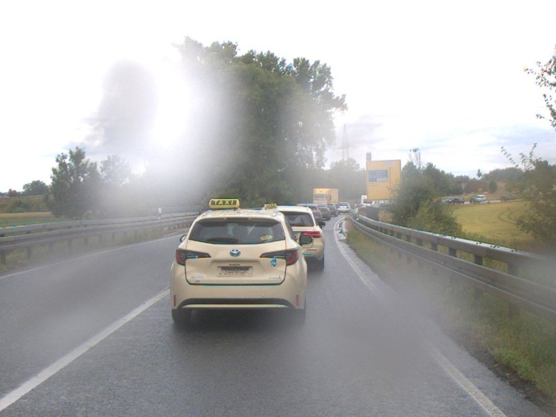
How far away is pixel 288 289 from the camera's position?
10.1 m

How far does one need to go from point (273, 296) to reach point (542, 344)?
3.25 metres

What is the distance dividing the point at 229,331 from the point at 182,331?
22.6 inches

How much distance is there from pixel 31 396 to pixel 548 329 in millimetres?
5890

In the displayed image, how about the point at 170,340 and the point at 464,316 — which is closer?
the point at 170,340

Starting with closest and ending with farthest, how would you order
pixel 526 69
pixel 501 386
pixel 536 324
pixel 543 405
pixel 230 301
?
pixel 543 405
pixel 501 386
pixel 536 324
pixel 230 301
pixel 526 69

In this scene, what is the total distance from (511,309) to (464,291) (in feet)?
8.25

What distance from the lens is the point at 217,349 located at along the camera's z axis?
9.57 metres

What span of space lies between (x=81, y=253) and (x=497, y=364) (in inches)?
779

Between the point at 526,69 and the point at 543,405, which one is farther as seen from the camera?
the point at 526,69

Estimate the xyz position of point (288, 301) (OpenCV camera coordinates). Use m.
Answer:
(0.12, 1.07, 10.12)

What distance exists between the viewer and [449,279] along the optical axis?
14.8 metres

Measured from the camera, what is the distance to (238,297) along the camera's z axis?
10.1 m

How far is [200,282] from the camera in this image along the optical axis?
1014cm

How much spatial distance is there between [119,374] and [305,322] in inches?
126

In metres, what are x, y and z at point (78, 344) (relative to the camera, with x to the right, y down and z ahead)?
(-2.25, 1.46, 9.50)

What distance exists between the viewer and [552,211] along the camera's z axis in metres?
13.2

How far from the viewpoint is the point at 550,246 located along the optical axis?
1460cm

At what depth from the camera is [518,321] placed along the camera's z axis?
9.55m

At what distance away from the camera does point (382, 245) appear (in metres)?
26.6

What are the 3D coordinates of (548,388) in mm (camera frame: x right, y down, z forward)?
(2188, 1391, 6713)

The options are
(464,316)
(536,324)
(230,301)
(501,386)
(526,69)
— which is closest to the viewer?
(501,386)

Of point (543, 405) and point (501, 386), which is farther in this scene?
point (501, 386)
